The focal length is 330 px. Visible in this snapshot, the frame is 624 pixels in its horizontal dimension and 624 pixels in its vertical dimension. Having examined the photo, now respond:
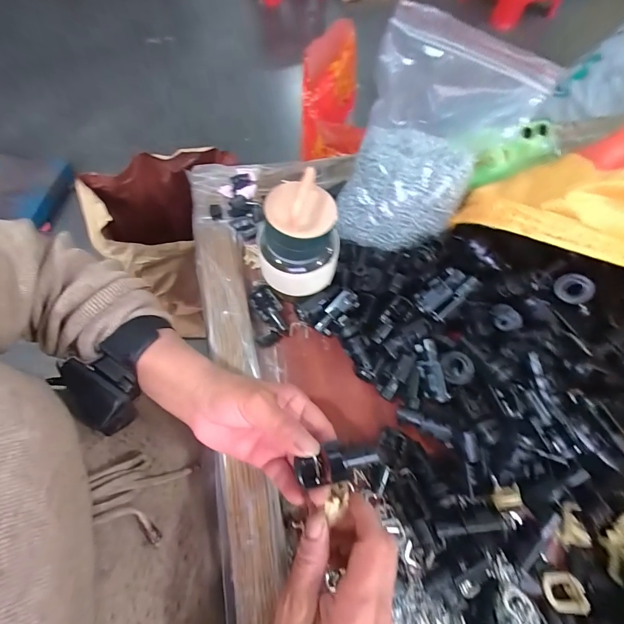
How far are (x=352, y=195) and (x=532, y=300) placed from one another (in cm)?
19.7

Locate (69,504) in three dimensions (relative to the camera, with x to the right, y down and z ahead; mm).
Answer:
(-140, 110, 190)

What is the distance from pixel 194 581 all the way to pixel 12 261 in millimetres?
280

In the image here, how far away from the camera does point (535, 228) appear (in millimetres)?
274

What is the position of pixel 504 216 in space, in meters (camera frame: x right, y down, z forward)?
(0.163, -0.081, 0.286)

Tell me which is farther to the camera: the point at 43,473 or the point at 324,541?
the point at 324,541

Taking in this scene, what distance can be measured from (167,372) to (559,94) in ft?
3.401

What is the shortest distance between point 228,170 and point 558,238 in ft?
1.159

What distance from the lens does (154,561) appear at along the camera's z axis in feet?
0.812

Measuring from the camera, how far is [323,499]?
21.7cm

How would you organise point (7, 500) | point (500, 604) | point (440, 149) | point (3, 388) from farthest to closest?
point (440, 149)
point (500, 604)
point (3, 388)
point (7, 500)

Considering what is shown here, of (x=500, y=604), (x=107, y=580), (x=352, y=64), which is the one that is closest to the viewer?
(x=107, y=580)

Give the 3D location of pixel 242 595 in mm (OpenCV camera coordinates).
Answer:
(-53, 214, 252)

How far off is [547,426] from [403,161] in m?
0.263

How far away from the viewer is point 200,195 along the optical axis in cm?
40.0

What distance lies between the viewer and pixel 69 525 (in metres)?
0.185

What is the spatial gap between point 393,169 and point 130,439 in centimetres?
34.0

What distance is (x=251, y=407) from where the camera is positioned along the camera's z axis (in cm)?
22.9

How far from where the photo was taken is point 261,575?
259 mm

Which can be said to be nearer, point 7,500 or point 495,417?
point 7,500

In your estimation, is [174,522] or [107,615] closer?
[107,615]

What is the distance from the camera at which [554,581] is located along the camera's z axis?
10.39 inches

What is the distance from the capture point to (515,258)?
33.1cm
